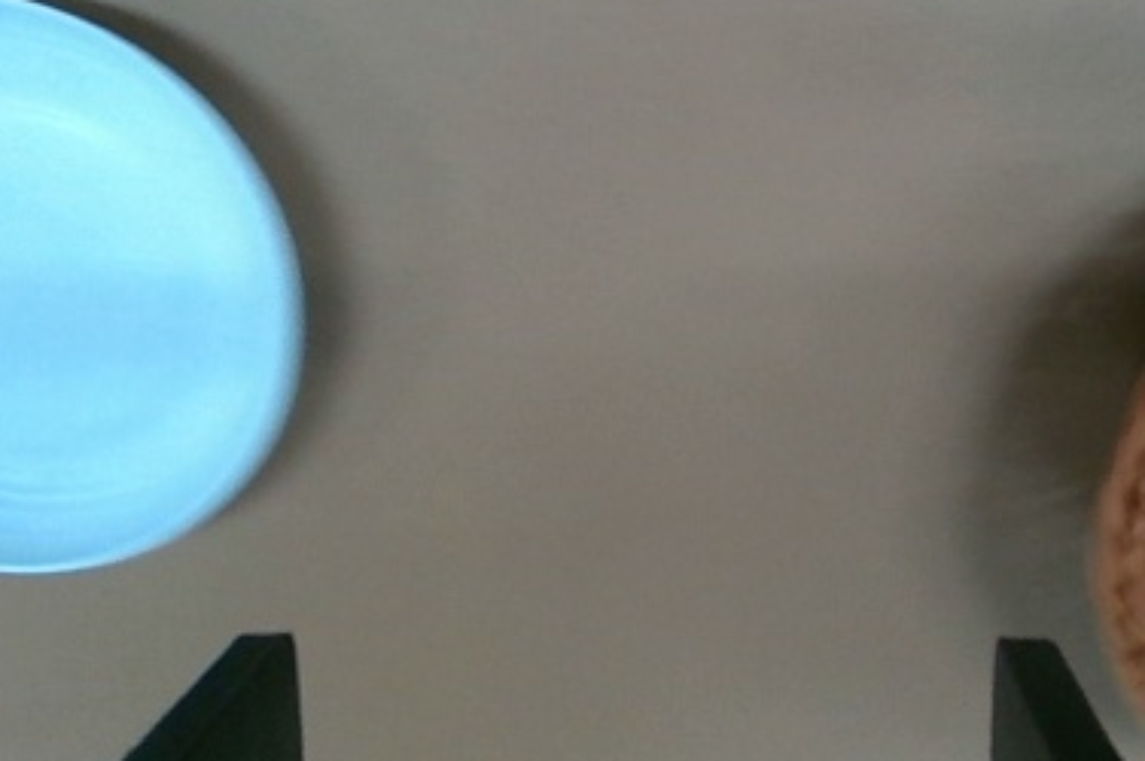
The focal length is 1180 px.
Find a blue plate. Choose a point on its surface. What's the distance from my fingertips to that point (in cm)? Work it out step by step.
Where the fingertips would meet: pixel (645, 705), depth ≈ 16.4 cm
Blue plate: pixel (22, 293), depth ≈ 40.1 cm
Forward = object depth - fingertip depth = 40.1 - 16.4 = 23.7 cm
Right of the fingertips ≈ -22.8 cm
Down from the fingertips ≈ -5.1 cm
Total distance = sqrt(forward^2 + right^2 + down^2) = sqrt(23.7^2 + (-22.8)^2 + (-5.1)^2) = 33.3 cm
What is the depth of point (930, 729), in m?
0.473
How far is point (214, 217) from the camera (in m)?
0.393
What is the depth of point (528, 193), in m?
0.409
